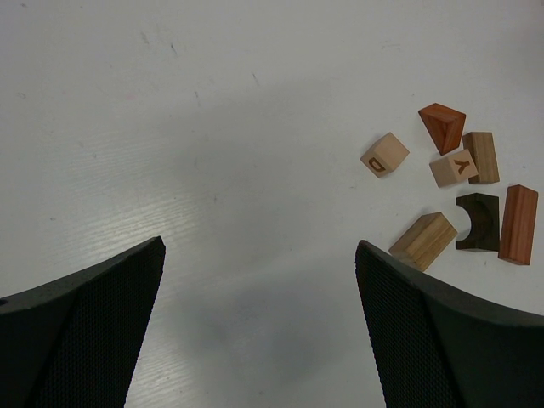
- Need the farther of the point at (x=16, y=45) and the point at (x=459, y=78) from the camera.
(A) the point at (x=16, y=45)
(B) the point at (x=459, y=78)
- (B) the point at (x=459, y=78)
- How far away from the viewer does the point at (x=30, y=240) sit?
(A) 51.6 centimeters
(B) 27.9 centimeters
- (B) 27.9 centimeters
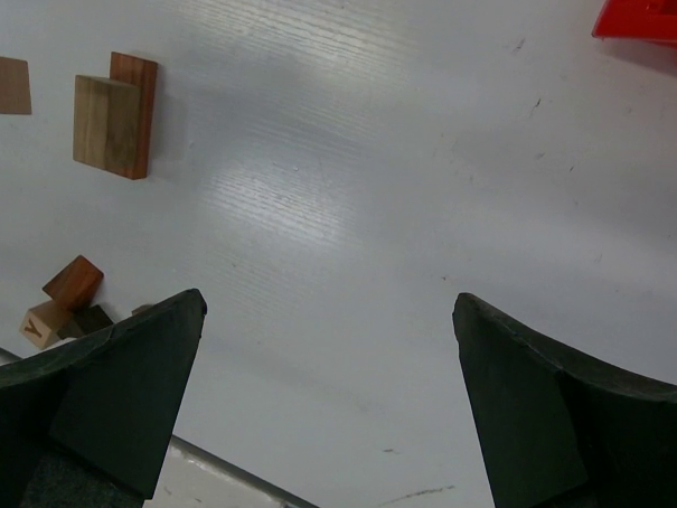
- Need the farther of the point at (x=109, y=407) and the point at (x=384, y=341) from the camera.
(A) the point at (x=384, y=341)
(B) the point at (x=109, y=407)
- (A) the point at (x=384, y=341)
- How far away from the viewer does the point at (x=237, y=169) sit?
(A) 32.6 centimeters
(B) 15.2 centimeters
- (A) 32.6 centimeters
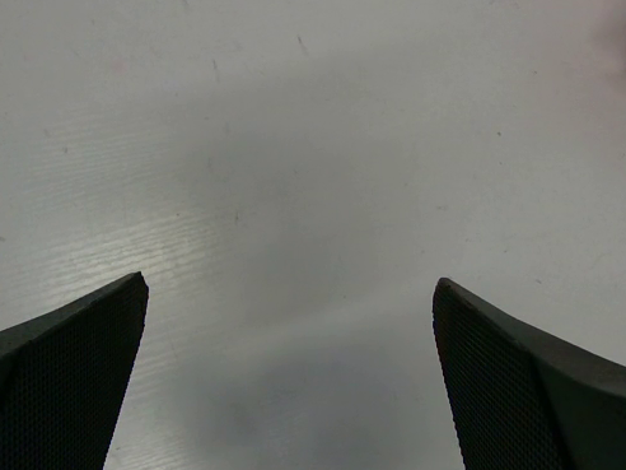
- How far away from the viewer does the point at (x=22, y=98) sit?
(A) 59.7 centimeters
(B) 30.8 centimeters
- (B) 30.8 centimeters
